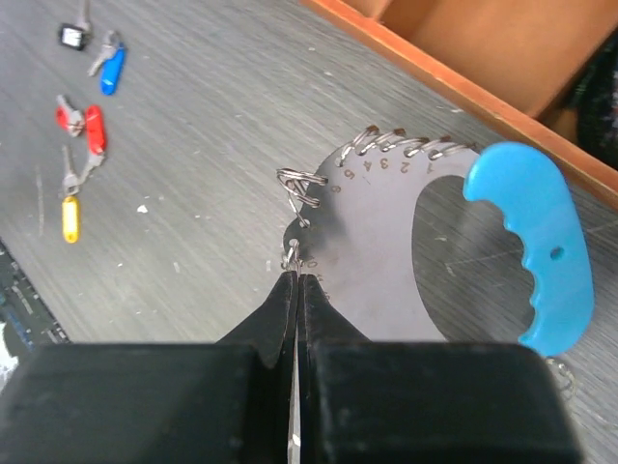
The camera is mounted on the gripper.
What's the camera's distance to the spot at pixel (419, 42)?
21.0 cm.
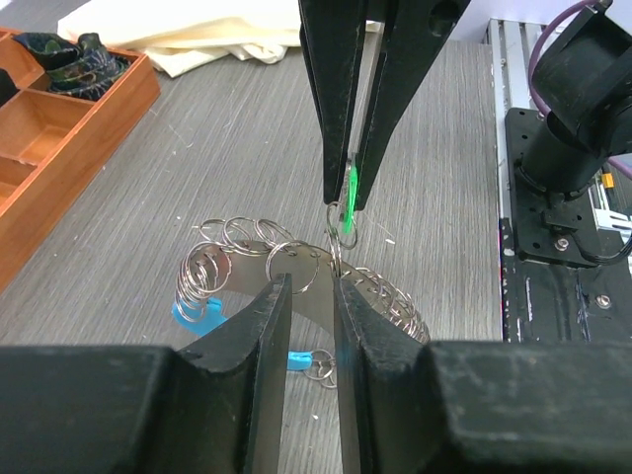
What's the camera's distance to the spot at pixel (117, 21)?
44.8 cm.
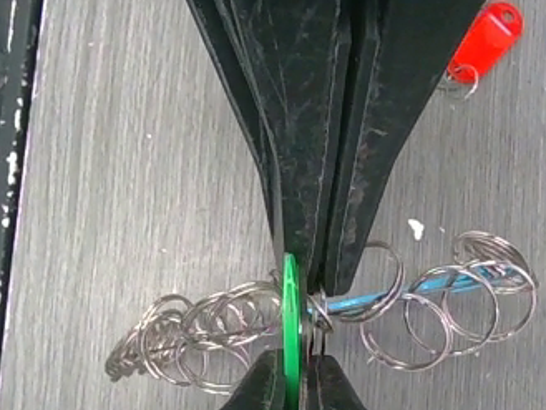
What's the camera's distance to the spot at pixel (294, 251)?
13.4 cm.
